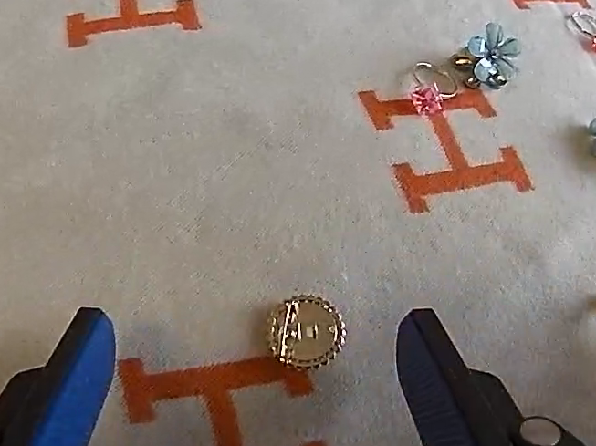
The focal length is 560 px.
Determine the physical width of the round gold brooch. Give it in mm. No need to be exact. Digits only. 20
Distance of the round gold brooch from the lens, in mm? No need to be exact. Digits only. 135
